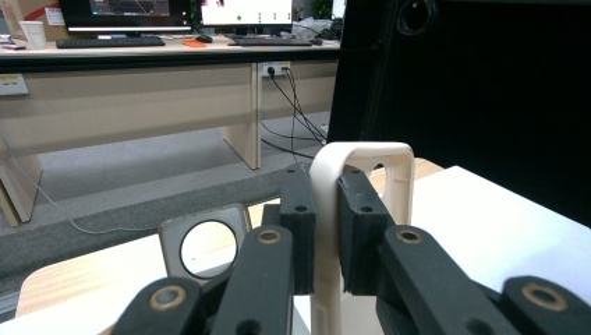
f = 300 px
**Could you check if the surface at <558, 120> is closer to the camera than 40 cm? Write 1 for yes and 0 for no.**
0

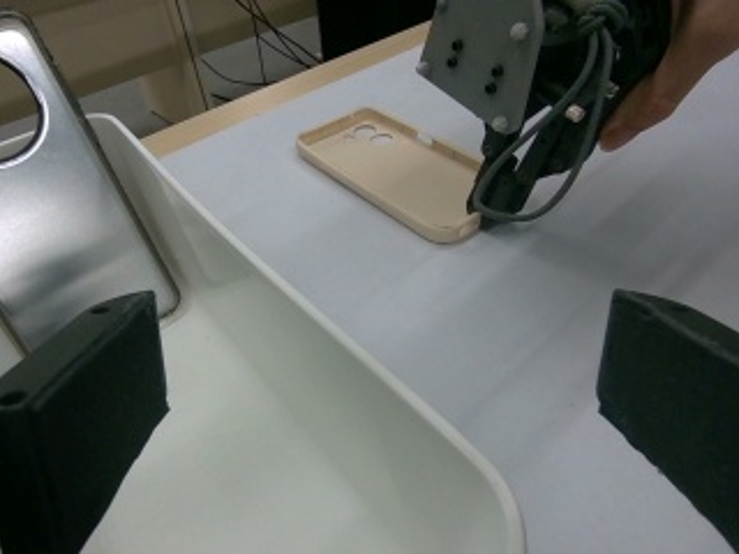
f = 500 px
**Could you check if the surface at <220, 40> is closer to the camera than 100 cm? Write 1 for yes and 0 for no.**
0

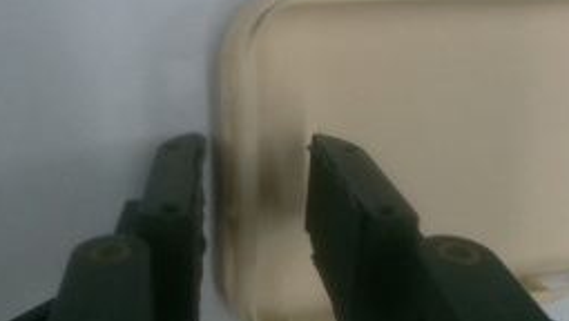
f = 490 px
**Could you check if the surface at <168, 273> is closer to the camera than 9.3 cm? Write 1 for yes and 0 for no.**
1

